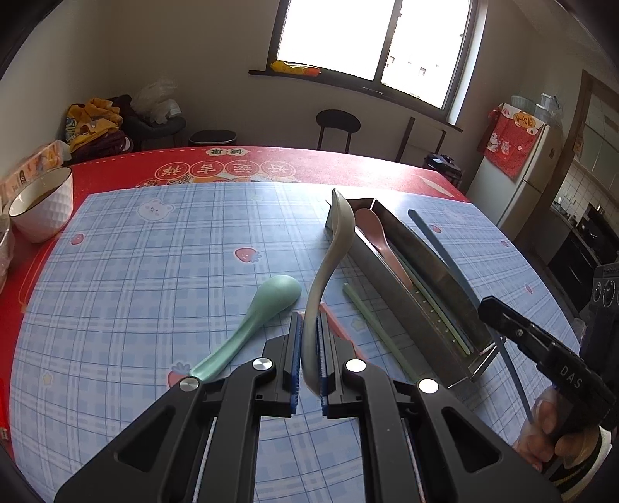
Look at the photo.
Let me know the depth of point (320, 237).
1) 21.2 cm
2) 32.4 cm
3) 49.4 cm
2) 32.4 cm
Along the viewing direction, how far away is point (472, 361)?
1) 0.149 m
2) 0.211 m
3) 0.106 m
2) 0.211 m
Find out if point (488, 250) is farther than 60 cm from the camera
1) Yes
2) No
2) No
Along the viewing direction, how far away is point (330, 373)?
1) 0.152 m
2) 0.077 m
2) 0.077 m
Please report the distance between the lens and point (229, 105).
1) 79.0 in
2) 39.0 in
2) 39.0 in
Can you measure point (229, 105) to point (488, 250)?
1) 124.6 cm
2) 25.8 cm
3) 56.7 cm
1) 124.6 cm
